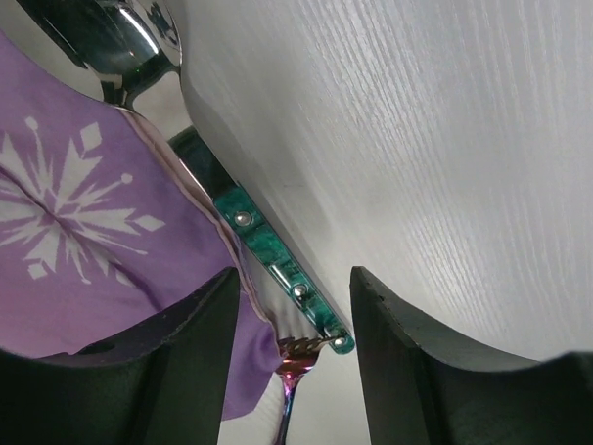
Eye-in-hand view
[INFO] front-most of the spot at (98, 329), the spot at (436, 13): the spot at (436, 13)
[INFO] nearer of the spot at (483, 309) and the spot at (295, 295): the spot at (295, 295)
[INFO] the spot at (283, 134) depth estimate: 13.6 centimetres
